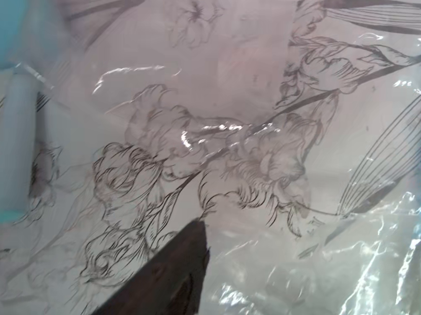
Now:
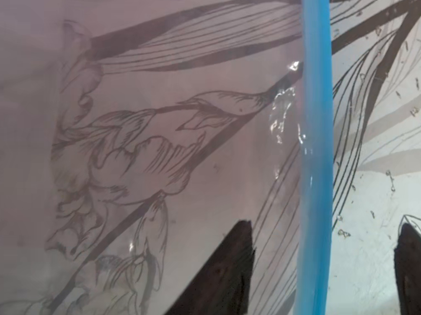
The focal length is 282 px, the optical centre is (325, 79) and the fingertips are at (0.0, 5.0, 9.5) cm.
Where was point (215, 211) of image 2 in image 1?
[365, 112]
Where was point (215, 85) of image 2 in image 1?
[386, 43]
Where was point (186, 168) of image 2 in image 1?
[356, 82]
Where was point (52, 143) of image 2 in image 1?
[285, 41]
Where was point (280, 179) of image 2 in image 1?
[410, 108]
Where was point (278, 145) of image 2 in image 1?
[413, 89]
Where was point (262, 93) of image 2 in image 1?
[412, 57]
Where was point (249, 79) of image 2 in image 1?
[407, 47]
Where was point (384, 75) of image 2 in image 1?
out of view
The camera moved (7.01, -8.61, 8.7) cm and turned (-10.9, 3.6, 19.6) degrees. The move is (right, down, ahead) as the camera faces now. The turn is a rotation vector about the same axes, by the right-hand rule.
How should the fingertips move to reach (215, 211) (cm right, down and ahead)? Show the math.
In image 1: (365, 112)
Lens distortion: small
Without the rotation = (365, 112) rotated by (10.9, -3.6, -19.6) degrees = (347, 47)
Shift in y = 47 - 211 = -164 px
Pixels from centre = 47 - 79 = -32 px
Depth = (focal length × move down - pixels from centre × move ahead) / shift = (282 × (-8.61) - (-32) × 8.7) / (-164) = (-2428.02 - (-278.4)) / (-164) = -2149.62 / (-164) = 13.1 cm
Right of the camera ≈ -5.1 cm
Down from the camera ≈ 5.8 cm
From the fingertips = (right, down, depth) - fingertips = (-5.1, 5.8, 13.1) - (0.0, 5.0, 9.5) = (-5.1, 0.8, 3.6) cm
Is that point where the fingertips would close? no
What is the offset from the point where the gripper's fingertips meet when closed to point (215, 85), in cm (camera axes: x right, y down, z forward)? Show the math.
In image 1: (386, 43)
Lens distortion: small
Without the rotation = (386, 43) rotated by (10.9, -3.6, -19.6) degrees = (345, -28)
Shift in x = 345 - 215 = 130 px
Pixels from centre = 345 - 325 = 20 px
Depth = (focal length × move right - pixels from centre × move ahead) / shift = (282 × 7.01 - 20 × 8.7) / 130 = (1976.82 - 174) / 130 = 1802.82 / 130 = 13.9 cm
Right of the camera = (x - centre x) × depth / focal length = (215 - 325) × 13.9 / 282 = -5.4 cm
Down from the camera = (y - centre y) × depth / focal length = (85 - 79) × 13.9 / 282 = 0.3 cm
From the fingertips = (right, down, depth) - fingertips = (-5.4, 0.3, 13.9) - (0.0, 5.0, 9.5) = (-5.4, -4.7, 4.4) cm
Is that point where the fingertips would close? no
